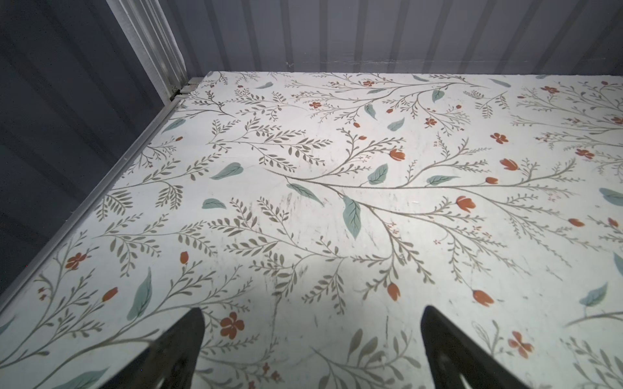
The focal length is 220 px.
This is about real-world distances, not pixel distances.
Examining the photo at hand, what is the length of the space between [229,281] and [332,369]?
3.34 inches

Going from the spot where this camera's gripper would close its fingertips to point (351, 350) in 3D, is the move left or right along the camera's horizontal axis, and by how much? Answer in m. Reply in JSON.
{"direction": "right", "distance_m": 0.024}

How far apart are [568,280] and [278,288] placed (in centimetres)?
19.7

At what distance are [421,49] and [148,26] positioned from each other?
0.42 m

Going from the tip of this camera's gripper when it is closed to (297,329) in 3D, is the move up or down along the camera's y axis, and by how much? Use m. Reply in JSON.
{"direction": "down", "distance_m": 0.029}

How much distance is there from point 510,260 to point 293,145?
8.18 inches

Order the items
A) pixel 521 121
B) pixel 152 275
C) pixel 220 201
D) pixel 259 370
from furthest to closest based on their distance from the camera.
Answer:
pixel 521 121 > pixel 220 201 > pixel 152 275 > pixel 259 370

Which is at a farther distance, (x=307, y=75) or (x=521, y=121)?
(x=307, y=75)

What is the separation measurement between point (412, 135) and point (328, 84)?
0.15 m

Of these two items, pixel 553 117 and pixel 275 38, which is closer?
pixel 553 117

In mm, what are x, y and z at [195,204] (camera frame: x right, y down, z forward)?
(-106, 9, 200)

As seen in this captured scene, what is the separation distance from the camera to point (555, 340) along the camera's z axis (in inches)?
5.01

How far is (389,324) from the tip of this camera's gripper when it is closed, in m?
0.07

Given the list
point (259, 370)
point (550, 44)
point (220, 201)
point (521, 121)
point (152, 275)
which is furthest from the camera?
point (550, 44)

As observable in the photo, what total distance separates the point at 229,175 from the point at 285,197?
0.215ft

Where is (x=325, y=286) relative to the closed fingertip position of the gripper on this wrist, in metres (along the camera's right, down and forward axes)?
(0.010, 0.009, 0.057)

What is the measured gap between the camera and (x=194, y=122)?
27.9 centimetres

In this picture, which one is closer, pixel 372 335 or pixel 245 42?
pixel 372 335

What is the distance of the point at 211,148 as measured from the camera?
24.6cm

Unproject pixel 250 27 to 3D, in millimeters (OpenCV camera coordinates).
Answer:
(-96, -244, 342)

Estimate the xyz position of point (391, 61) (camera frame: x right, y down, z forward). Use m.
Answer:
(0.130, -0.202, 0.356)

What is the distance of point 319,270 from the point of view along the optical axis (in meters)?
0.16

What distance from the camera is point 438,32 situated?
32.2cm

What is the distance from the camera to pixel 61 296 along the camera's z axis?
0.511 feet

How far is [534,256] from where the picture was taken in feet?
0.52

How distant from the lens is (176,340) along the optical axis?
3.00 inches

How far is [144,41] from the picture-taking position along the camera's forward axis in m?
0.34
